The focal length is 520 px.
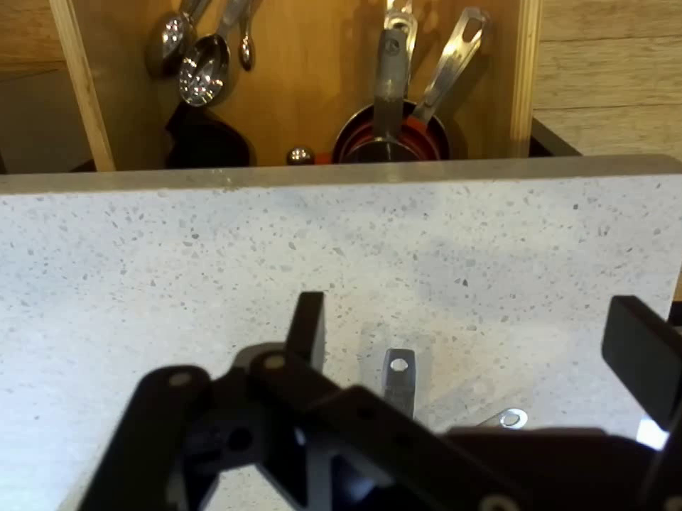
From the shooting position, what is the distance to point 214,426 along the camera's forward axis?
0.11 meters

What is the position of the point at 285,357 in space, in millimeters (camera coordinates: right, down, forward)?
(-12, 23, 117)

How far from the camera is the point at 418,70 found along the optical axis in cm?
37.3

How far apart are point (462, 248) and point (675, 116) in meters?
1.12

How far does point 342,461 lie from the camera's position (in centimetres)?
9.2

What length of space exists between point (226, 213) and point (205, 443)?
17.3cm

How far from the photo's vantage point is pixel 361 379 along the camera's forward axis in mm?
310

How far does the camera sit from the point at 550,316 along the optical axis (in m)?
0.28

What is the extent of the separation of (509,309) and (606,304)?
52 millimetres

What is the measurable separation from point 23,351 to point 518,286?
0.942 feet

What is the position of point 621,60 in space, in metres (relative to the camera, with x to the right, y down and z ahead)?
(0.588, -0.410, 1.070)

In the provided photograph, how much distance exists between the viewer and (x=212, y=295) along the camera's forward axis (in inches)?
11.44

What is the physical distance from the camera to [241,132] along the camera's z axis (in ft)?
1.33

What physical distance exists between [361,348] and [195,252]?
0.350 feet

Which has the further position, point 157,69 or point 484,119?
point 157,69

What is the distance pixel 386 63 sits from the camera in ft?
1.07

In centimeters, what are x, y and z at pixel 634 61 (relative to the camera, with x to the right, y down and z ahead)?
(61.6, -40.8, 106.8)

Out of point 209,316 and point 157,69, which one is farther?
point 157,69

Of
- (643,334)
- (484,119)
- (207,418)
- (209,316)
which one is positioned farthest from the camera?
(484,119)

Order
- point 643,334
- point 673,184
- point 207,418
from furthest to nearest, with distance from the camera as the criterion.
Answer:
1. point 673,184
2. point 643,334
3. point 207,418

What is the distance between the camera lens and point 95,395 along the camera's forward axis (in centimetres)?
32.9

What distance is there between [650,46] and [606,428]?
3.387ft

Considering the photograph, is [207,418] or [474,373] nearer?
[207,418]
